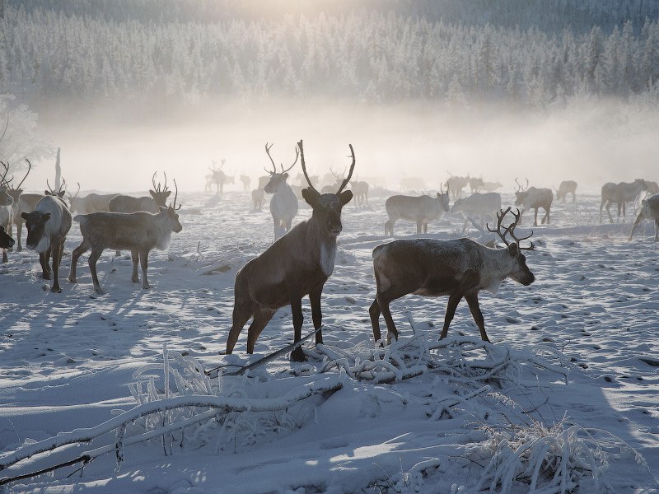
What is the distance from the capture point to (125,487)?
2.72m

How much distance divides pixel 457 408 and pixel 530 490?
3.76 feet

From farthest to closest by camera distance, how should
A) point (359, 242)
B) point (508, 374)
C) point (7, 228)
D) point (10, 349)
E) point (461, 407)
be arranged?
1. point (359, 242)
2. point (7, 228)
3. point (10, 349)
4. point (508, 374)
5. point (461, 407)

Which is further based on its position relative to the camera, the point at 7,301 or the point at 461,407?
the point at 7,301

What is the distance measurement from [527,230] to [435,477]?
1892 centimetres

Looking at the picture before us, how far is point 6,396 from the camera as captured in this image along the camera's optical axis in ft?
14.1

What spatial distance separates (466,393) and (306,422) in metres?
1.28

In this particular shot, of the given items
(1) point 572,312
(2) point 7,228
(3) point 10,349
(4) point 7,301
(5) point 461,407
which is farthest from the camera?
(2) point 7,228

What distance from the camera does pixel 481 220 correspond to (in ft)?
78.6

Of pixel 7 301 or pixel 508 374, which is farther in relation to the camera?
pixel 7 301

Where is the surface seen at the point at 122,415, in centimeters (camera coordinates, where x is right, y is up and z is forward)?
(-113, -92, 289)

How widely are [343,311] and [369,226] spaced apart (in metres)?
15.3

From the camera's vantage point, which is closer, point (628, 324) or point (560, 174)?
point (628, 324)

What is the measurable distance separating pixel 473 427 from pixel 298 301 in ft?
7.73

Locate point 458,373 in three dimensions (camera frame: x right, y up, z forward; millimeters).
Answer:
(1013, -995, 4234)

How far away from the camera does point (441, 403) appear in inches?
139

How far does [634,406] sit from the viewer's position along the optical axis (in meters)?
4.11

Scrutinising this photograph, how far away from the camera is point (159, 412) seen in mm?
3252

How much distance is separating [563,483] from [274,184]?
1416 cm

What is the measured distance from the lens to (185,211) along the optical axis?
31.3 metres

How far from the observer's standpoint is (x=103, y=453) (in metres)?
2.82

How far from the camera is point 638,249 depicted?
14.9 m

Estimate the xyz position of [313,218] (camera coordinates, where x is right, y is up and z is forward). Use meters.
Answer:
(-0.16, 0.28, 5.23)
